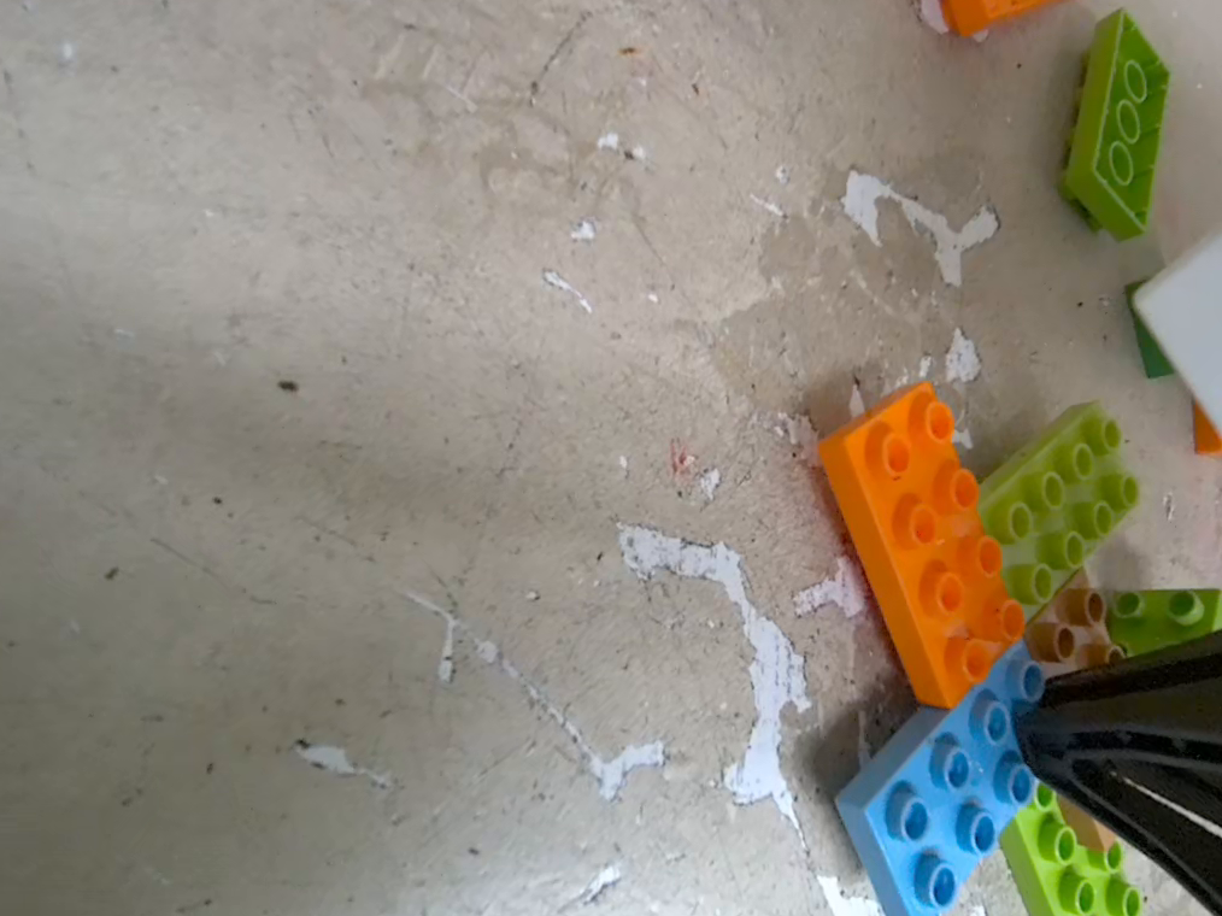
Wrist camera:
**Estimate the actual length of the orange brick seen at (905,487). No need to be exact. Spell it out.**
Sixty-four millimetres.

